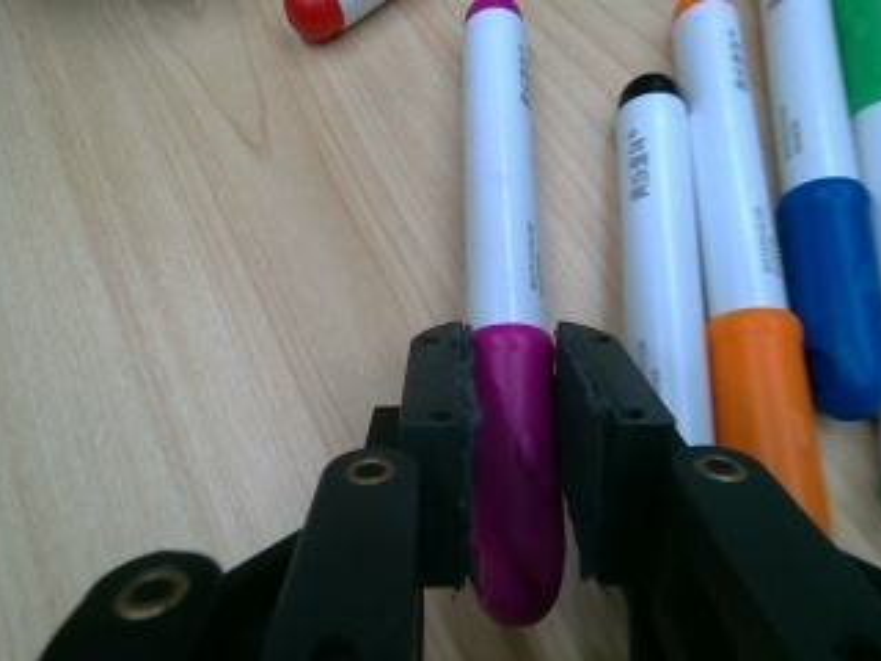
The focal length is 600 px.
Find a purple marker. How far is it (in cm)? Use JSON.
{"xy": [516, 505], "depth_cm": 8.1}
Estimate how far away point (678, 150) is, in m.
0.12
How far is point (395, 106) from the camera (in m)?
0.14
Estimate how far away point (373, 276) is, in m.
0.13
